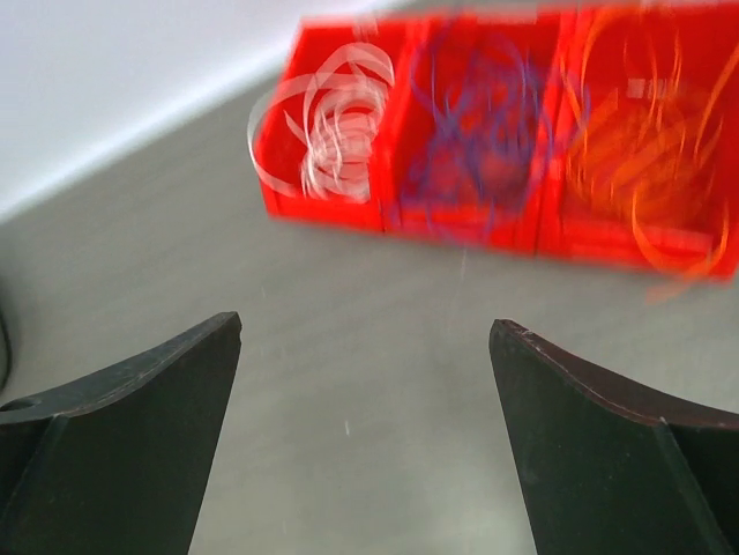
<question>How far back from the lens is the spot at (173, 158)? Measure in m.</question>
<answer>I'd estimate 0.54m.</answer>
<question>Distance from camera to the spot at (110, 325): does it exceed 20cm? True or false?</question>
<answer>true</answer>
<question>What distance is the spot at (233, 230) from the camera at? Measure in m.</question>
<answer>Its depth is about 0.47m.</answer>
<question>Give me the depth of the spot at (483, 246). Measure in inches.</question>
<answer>Roughly 15in.</answer>
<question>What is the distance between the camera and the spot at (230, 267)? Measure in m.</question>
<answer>I'd estimate 0.46m.</answer>
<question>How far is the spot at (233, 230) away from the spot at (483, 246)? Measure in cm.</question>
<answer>Somewhere around 26cm.</answer>
